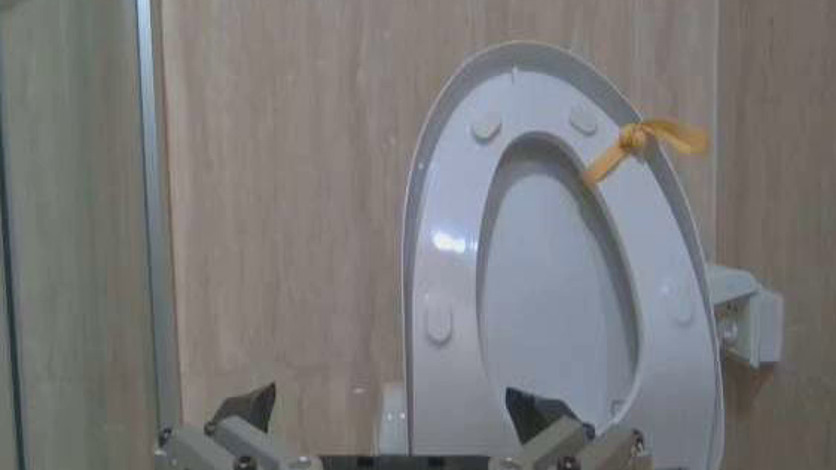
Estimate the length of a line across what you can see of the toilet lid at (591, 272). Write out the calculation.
True span ≈ 36.5 cm
Edges: (403, 272), (702, 272)
Span in the image = 702 - 403 = 299 px
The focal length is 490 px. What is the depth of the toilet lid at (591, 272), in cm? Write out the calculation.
Distance = focal length × true span / span in the image = 490 × 36.5 / 299 = 59.8 cm
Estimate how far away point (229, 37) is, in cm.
89.1
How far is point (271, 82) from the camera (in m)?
0.893
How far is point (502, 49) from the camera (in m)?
0.654
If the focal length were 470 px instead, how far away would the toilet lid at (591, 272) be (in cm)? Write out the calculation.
Distance = focal length × true span / span in the image = 470 × 36.5 / 299 = 57.4 cm
